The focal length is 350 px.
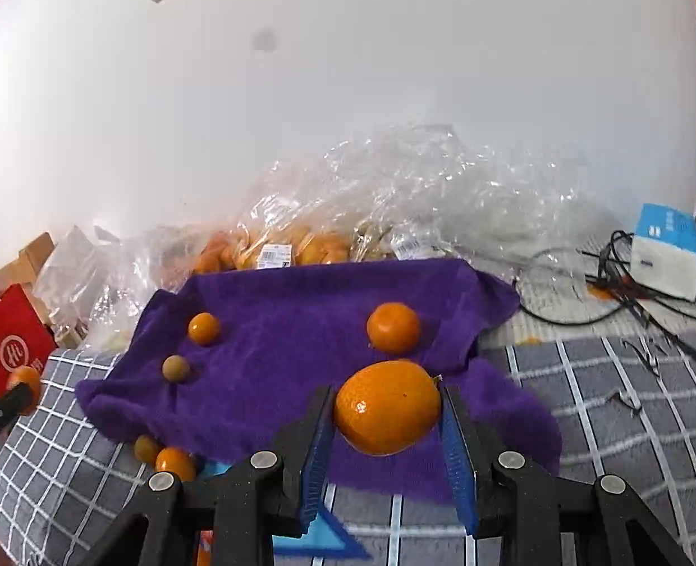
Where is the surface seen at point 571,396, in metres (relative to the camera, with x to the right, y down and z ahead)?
(0.155, 0.079, 0.196)

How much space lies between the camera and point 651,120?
29.3 cm

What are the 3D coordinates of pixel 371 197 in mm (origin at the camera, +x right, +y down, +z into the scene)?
(28, -107, 423)

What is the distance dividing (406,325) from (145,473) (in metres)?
0.248

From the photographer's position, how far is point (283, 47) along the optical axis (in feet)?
1.276

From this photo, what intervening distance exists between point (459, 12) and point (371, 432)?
1.489 feet

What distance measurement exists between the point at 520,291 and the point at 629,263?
0.535 ft

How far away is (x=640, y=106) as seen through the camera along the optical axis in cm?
29.2

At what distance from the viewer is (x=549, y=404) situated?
0.653 ft

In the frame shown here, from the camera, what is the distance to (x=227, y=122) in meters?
0.466

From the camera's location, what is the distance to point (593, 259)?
12.92 inches

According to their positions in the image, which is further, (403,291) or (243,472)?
(403,291)

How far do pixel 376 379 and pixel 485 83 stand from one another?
40.6 cm

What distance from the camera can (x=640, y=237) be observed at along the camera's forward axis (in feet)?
0.863

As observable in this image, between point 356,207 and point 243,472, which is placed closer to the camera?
point 243,472

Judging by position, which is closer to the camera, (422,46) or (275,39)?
(422,46)

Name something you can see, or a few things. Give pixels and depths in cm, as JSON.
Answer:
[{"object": "white box", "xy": [667, 249], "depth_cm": 23.9}, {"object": "smooth mandarin", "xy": [388, 407], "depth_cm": 10.0}]

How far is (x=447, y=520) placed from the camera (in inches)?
6.08
